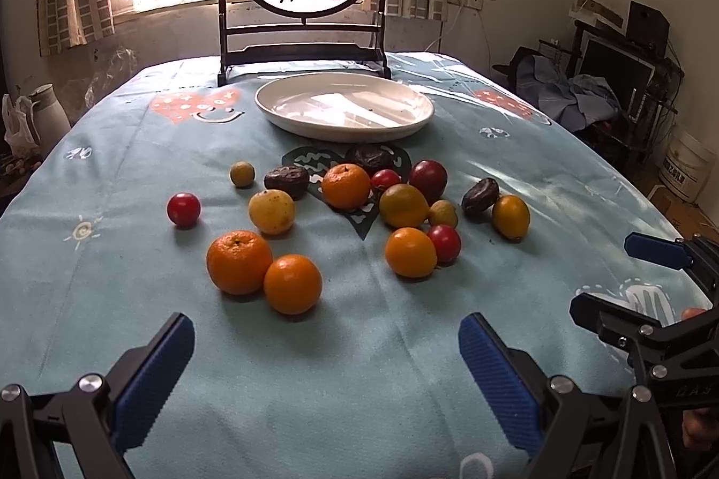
Prompt: If things can only be pushed rightward in the camera's view, which of the orange fruit at <237, 256> or the small orange at <347, 187> should be pushed to widen the gap between them?
Response: The small orange

Prompt: Facing the camera, which way do I nudge the orange fruit at <237, 256> so it gets nearer the small orange at <347, 187>, my right or left?
Response: Left

